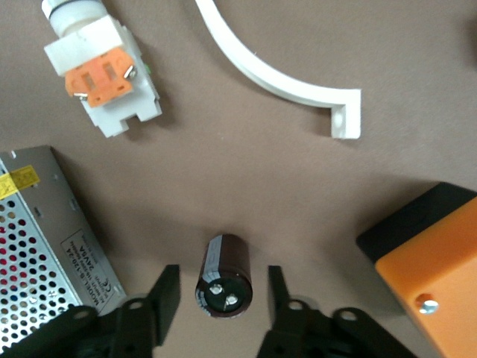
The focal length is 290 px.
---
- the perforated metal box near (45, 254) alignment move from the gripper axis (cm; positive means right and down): [-9, -3]
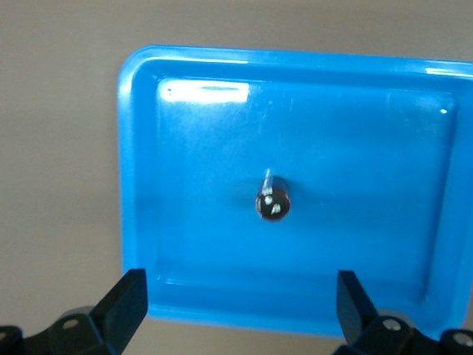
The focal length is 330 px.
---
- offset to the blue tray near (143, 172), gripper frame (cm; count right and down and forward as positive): [-10, -4, 15]
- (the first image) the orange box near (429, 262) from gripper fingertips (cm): 11
